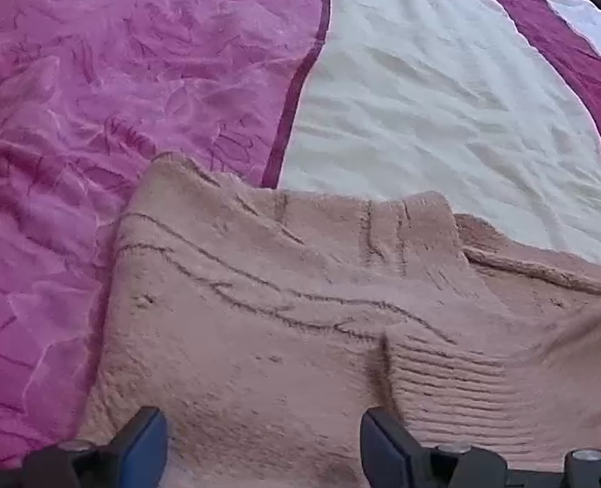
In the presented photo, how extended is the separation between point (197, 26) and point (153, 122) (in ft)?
0.54

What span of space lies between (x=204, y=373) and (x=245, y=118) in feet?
0.77

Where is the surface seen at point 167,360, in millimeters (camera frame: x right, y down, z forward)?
(-41, 36, 184)

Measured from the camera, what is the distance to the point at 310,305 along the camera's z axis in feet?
0.77

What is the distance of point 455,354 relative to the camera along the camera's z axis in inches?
8.50

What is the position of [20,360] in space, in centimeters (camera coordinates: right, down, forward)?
(-9.0, 3.7, 18.3)

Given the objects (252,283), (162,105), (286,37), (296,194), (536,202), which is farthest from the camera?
(286,37)

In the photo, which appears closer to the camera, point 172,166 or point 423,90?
point 172,166

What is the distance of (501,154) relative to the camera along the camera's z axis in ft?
1.45

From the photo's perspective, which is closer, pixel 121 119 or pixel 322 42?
pixel 121 119

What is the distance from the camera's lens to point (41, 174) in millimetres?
268

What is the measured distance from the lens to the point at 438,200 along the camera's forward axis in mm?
340

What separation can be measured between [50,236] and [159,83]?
0.18 meters

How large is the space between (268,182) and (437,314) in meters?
0.13

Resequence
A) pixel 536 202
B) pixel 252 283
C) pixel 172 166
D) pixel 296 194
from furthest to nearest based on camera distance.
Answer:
pixel 536 202 > pixel 296 194 > pixel 172 166 > pixel 252 283

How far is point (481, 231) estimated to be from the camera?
341 mm

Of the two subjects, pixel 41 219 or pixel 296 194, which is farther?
pixel 296 194

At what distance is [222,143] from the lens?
14.15 inches

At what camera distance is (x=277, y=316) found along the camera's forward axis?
0.22 metres

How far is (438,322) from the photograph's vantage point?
246 millimetres

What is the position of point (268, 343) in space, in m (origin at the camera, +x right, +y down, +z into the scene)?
(-0.011, 0.034, 0.208)

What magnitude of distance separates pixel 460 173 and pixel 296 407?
0.878ft

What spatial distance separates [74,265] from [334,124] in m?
0.23
